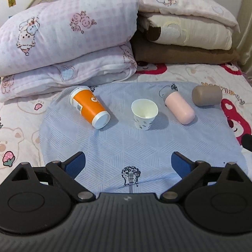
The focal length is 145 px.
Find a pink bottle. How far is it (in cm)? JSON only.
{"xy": [180, 107], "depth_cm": 43.2}
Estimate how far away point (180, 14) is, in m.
0.482
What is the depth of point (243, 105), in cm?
53.5
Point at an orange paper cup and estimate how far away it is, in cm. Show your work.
Pixel: (89, 106)
Edges: (81, 115), (97, 100)
Size in the image = √((97 − 81)² + (115 − 100)²) = 22 px
Physical size ≈ 6.8 cm
Depth = focal length × physical size ÷ size in the image = 145 × 6.8 ÷ 22 = 44.8 cm
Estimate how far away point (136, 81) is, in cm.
59.7
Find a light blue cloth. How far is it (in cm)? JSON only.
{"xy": [144, 151], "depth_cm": 40.4}
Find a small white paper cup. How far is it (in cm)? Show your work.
Pixel: (144, 114)
Edges: (142, 98), (148, 128)
Size in the image = √((148 − 142)² + (128 − 98)²) = 31 px
Physical size ≈ 8.9 cm
Depth = focal length × physical size ÷ size in the image = 145 × 8.9 ÷ 31 = 41.6 cm
